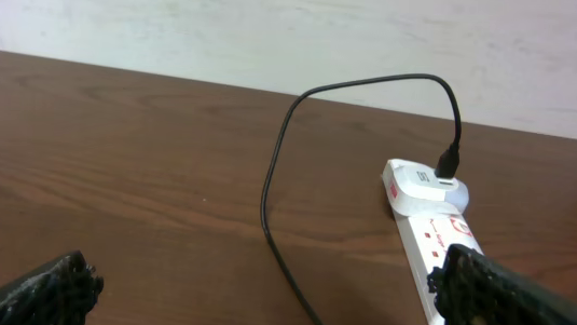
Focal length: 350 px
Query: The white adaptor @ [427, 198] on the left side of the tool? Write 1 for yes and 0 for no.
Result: 0
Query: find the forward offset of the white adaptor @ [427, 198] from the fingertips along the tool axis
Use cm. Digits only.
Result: 21.7
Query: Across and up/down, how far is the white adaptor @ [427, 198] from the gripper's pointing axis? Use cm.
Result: right: 16.2, then down: 10.7
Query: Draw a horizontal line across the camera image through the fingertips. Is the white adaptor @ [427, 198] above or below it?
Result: above
